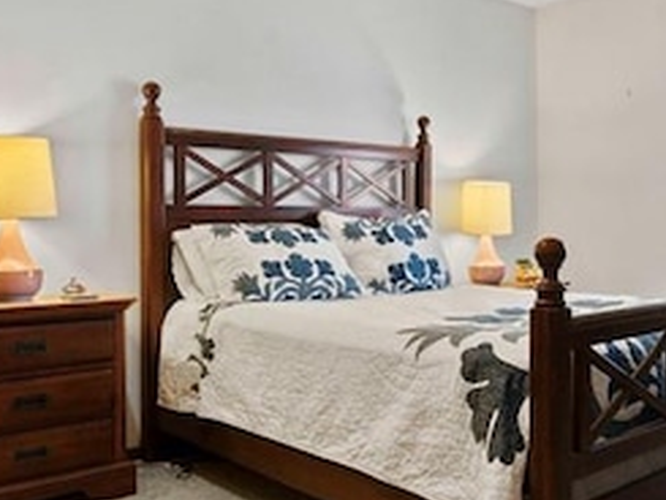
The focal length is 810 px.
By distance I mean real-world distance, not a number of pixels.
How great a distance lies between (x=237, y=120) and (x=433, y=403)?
218cm

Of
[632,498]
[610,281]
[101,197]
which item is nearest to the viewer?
[632,498]

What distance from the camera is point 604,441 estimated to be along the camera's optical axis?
2043mm

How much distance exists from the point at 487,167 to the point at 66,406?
9.64 feet

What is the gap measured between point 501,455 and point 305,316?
1.15m

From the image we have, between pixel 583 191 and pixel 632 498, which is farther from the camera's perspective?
pixel 583 191

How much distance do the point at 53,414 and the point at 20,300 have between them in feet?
1.36

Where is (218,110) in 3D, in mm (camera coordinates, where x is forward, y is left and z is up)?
(3947, 504, 662)

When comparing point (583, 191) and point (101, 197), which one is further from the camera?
point (583, 191)

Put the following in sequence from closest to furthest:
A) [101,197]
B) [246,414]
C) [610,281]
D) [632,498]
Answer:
[632,498], [246,414], [101,197], [610,281]

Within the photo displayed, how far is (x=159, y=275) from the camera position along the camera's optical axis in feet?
12.2

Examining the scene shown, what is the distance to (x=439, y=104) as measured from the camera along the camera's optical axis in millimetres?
4804

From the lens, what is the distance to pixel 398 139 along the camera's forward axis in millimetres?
4613

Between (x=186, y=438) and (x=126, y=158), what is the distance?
4.00 ft

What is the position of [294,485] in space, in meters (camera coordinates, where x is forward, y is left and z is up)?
(2.82, 0.10, -0.78)

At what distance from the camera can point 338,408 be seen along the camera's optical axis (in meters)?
2.58

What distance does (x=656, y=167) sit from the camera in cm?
458

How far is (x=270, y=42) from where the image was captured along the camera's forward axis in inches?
162

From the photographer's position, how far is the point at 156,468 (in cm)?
359

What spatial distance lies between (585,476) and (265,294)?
1763 millimetres

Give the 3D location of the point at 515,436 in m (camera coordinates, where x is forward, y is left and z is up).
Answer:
(1.94, -0.45, -0.45)

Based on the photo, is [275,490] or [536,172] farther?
[536,172]

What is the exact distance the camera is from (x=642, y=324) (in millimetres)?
2149
